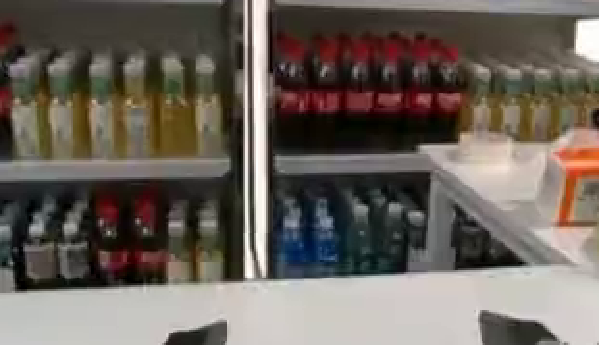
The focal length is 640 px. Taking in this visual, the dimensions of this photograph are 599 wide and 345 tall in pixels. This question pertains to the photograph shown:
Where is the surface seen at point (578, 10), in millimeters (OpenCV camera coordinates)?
(648, -374, 1446)

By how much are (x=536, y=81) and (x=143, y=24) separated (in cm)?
96.4

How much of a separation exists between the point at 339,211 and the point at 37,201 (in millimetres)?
719

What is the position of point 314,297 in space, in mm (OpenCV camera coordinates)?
(16, 125, 634)

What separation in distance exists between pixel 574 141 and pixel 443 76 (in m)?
0.549

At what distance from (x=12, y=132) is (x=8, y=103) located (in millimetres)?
67

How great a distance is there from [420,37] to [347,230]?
571 millimetres

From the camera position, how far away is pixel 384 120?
56.45 inches

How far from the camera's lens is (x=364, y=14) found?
1.651 meters

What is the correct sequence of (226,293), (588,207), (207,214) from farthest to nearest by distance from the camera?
(207,214) → (588,207) → (226,293)

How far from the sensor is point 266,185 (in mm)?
1306

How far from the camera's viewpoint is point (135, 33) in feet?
5.337

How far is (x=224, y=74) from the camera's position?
141.1 cm

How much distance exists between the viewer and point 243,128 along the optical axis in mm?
1261

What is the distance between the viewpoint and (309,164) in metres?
1.384

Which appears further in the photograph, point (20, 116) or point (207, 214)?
point (207, 214)

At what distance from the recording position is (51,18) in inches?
62.15

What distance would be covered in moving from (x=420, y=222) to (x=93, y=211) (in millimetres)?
745

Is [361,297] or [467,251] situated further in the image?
[467,251]

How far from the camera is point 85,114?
4.423 feet

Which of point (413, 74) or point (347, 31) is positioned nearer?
point (413, 74)

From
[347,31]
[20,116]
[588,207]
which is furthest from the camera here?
[347,31]

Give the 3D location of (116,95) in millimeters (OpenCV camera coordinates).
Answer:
(-375, -157, 1349)
